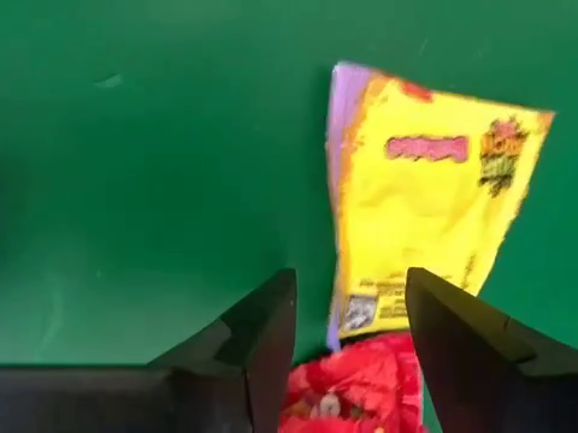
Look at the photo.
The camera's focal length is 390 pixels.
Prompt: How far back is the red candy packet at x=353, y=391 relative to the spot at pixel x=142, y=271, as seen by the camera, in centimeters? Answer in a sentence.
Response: That's about 2.5 cm.

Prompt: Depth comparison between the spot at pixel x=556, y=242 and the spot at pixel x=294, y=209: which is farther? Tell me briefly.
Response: Looks like the spot at pixel x=556, y=242.

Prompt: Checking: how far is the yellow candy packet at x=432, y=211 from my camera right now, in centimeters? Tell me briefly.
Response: Estimated at 11.1 cm.

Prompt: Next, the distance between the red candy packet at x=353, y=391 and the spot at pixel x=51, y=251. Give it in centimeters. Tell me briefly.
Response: ~9.5 cm

